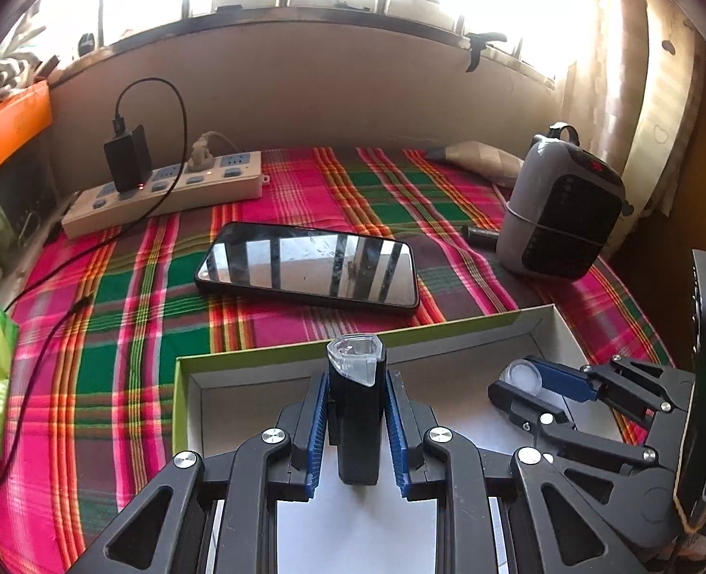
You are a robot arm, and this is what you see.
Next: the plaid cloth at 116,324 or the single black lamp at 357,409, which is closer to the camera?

single black lamp

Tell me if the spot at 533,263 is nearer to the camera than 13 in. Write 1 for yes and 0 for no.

1

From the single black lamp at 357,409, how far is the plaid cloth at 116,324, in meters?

0.188

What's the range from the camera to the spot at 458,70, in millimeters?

366

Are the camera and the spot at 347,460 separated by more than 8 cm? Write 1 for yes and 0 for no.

1

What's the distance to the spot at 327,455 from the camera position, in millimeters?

132

